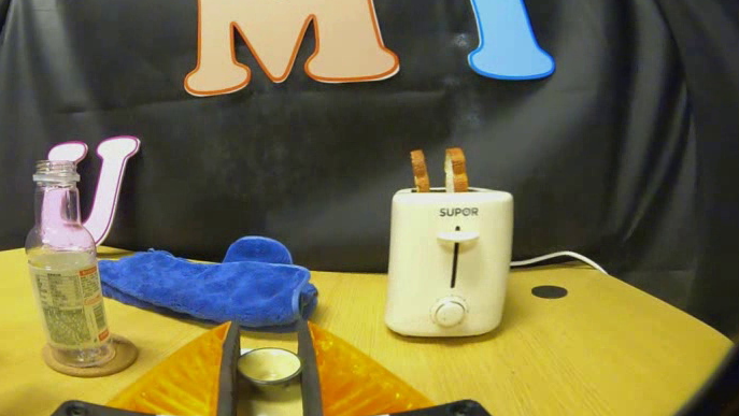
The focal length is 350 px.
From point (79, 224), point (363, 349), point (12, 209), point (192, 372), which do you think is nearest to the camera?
point (192, 372)

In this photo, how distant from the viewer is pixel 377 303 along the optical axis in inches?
18.28

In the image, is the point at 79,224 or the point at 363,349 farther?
the point at 363,349

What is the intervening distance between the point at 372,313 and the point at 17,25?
3.919 ft

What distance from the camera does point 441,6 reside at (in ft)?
1.623

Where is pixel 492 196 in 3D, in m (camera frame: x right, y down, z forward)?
(0.121, -0.010, 0.326)

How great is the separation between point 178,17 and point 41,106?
18.52 inches

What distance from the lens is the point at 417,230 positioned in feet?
1.109

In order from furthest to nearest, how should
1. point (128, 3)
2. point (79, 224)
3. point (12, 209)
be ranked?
1. point (12, 209)
2. point (128, 3)
3. point (79, 224)

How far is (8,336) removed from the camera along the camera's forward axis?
184 millimetres

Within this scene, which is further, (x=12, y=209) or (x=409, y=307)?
(x=12, y=209)

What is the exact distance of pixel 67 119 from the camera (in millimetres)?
550

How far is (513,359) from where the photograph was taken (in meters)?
0.294

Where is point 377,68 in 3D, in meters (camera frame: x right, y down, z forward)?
(0.022, -0.252, 0.517)

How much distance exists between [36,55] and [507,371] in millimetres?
1179

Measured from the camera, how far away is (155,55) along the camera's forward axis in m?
0.509

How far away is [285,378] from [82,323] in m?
0.208

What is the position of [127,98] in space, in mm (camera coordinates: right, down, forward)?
(-481, -252, 539)

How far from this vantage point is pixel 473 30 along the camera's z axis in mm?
506

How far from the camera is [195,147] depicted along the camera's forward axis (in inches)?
22.11

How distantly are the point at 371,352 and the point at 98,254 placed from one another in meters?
0.604

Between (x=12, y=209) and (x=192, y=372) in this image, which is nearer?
(x=192, y=372)

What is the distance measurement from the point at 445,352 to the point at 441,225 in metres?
0.147
